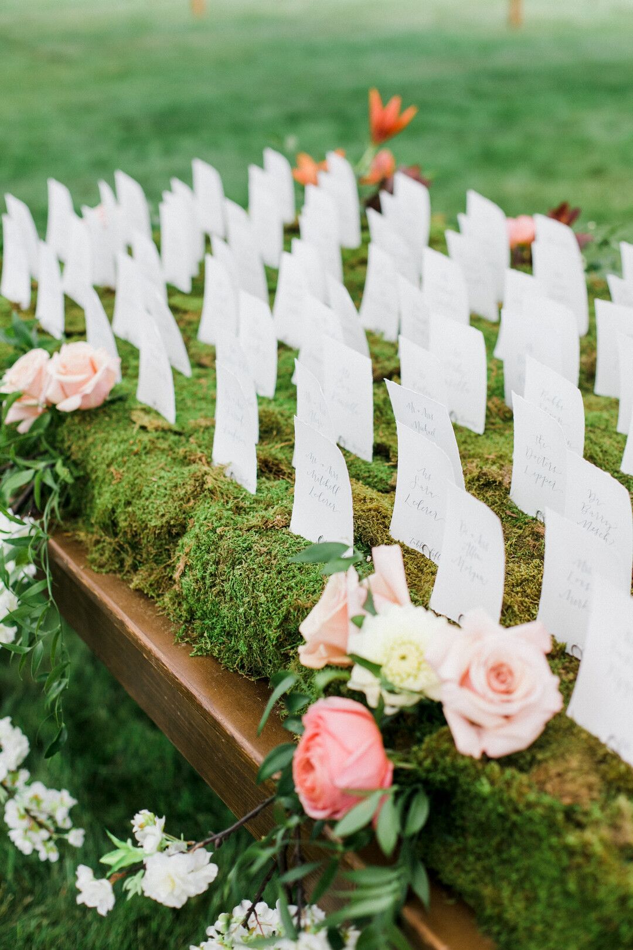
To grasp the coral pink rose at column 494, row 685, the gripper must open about 75 mm.
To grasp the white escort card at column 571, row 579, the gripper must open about 50 mm.
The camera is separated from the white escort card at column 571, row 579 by 797 mm.
